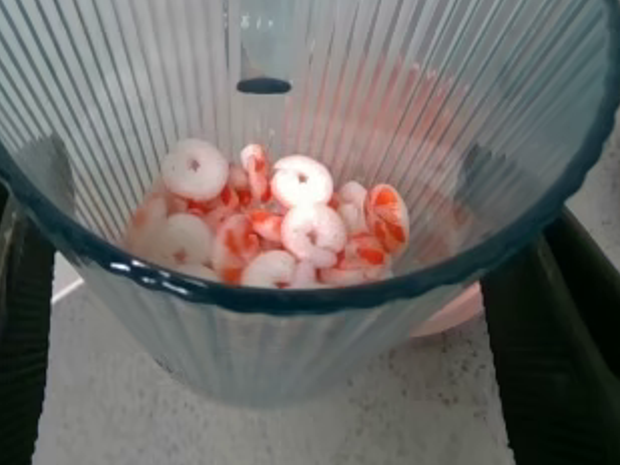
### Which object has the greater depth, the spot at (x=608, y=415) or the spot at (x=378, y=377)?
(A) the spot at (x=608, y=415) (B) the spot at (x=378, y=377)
(B)

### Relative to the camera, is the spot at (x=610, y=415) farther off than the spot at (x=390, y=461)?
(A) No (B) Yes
(A)

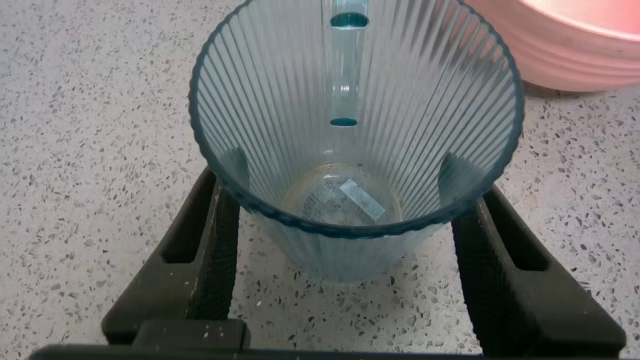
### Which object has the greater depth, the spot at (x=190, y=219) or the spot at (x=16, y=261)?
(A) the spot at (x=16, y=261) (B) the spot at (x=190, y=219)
(A)

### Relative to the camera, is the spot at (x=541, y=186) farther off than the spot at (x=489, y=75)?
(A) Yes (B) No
(A)

